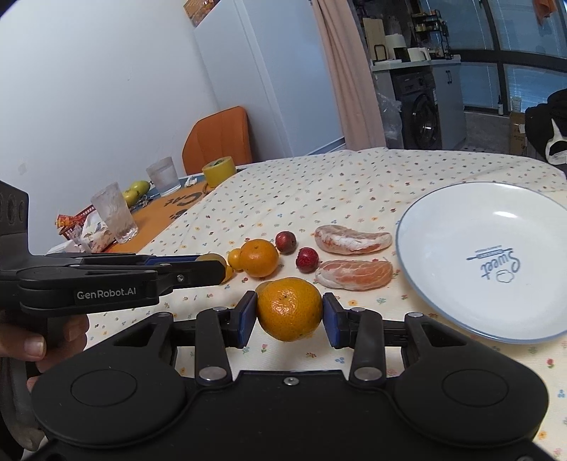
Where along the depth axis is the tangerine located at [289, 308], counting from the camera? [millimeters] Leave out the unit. 125
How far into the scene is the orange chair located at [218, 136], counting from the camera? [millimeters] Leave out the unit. 1204
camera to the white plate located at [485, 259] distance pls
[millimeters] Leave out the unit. 199
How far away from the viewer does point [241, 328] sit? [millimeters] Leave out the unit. 98
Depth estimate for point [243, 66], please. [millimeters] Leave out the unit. 963
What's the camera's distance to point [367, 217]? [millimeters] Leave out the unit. 322
